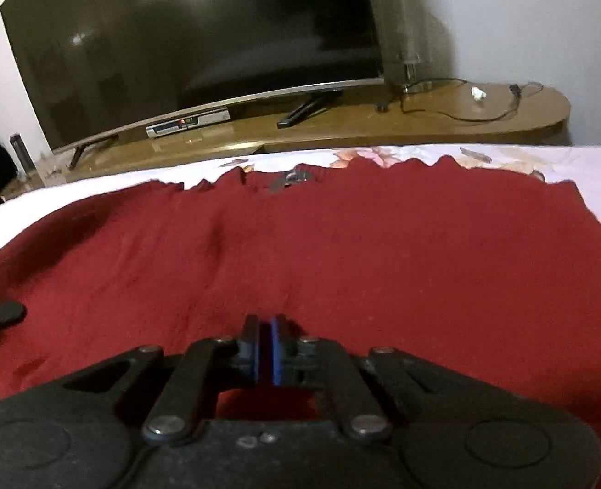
(1) which is nearer, pixel 397,281 or the television at 195,35
Reply in plain English.
Solution: That's pixel 397,281.
(2) What depth does the camera see pixel 502,70 at? Use cm. Reply in plain English.
Solution: Around 76.4 cm.
(3) Pixel 169,29 or pixel 125,139, which one's closer? Reply in plain English.
Solution: The closer one is pixel 169,29.
(4) Find the distance between pixel 414,156 and the camera. Use cm. Reply in plain English.
Solution: Estimated at 29.7 cm.
